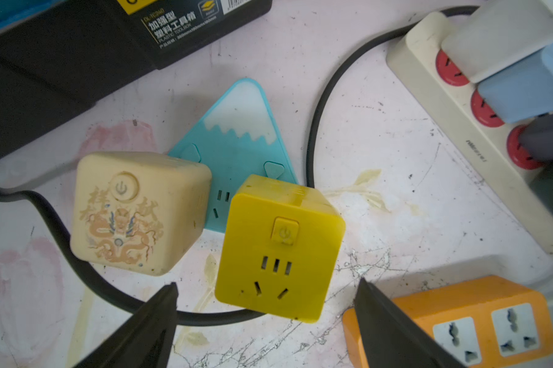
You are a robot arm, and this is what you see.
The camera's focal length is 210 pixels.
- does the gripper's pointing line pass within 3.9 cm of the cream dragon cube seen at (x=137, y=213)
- No
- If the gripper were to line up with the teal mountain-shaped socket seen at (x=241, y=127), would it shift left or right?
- It's left for the teal mountain-shaped socket seen at (x=241, y=127).
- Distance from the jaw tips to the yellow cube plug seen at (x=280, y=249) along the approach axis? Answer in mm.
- I'd say 17 mm.
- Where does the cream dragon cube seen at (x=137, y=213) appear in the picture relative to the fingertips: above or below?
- The cream dragon cube seen at (x=137, y=213) appears above the fingertips in the picture.
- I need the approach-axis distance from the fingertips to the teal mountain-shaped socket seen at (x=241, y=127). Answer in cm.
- About 9.6 cm, forward only.
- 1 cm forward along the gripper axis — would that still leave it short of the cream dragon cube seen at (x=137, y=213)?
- Yes
